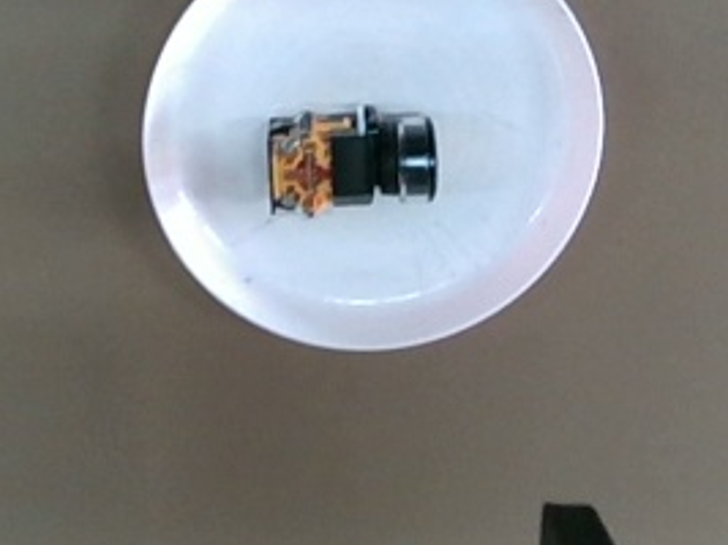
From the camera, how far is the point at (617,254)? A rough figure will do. It's about 47 centimeters away.
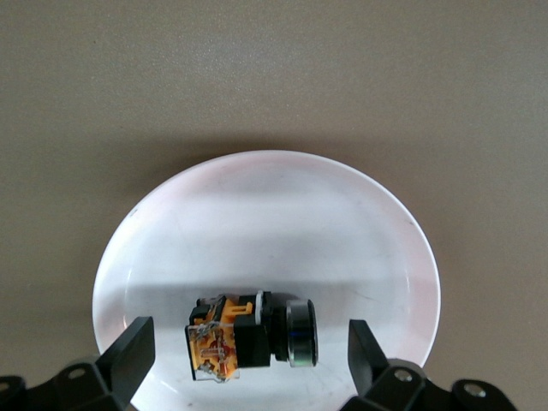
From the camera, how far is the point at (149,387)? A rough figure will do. It's about 19 centimeters away.
